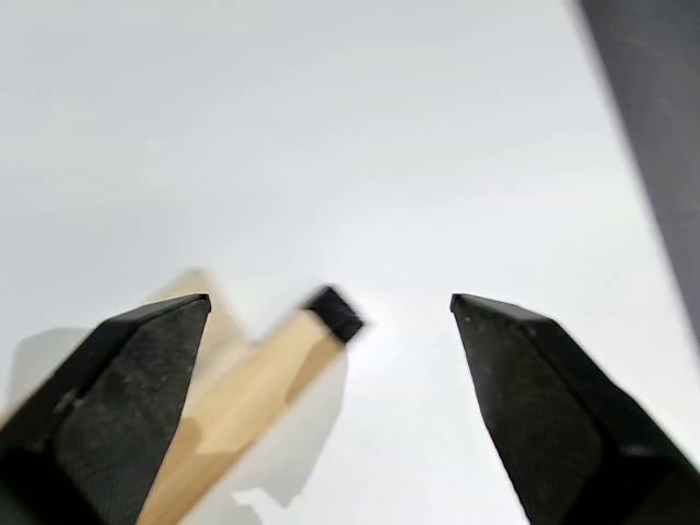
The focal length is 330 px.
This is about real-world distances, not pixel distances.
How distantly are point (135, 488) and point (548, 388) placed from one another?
0.083 metres

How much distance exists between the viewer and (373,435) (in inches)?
5.33

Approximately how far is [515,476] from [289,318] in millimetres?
93

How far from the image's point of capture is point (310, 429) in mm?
131

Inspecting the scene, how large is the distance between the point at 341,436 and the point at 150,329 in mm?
91

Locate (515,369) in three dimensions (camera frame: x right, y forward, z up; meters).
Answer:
(0.036, 0.070, -0.018)

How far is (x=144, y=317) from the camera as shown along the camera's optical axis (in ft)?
0.233

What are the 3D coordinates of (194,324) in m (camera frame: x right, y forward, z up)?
(-0.042, 0.093, -0.012)

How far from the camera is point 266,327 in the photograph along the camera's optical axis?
136 millimetres

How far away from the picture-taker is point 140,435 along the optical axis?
0.068 meters

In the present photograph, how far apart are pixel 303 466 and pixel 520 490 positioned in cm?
8.3

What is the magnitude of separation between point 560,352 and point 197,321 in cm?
8.9

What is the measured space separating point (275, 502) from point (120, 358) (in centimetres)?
9.1

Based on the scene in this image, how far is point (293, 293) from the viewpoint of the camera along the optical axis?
0.142 metres

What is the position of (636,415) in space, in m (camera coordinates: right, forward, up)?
(0.047, 0.053, -0.021)

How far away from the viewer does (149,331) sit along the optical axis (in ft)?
0.231

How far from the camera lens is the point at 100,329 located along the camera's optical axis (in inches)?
2.63

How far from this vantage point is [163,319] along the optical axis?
76 millimetres
